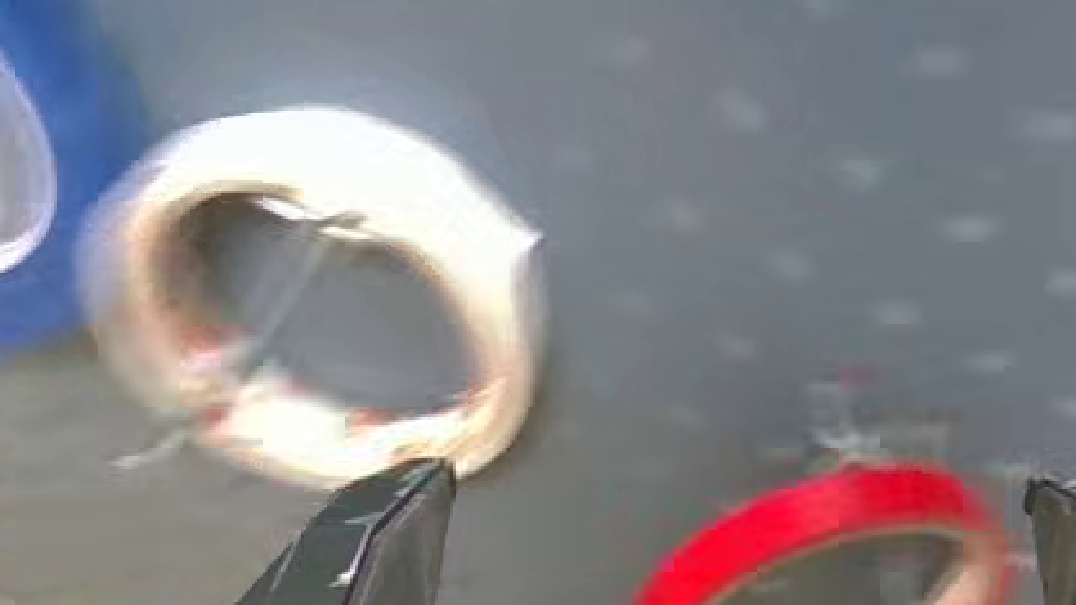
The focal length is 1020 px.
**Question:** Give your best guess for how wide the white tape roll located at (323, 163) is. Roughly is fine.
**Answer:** Roughly 9 centimetres.

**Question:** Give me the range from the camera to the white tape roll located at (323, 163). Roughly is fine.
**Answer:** The depth is 19 centimetres.

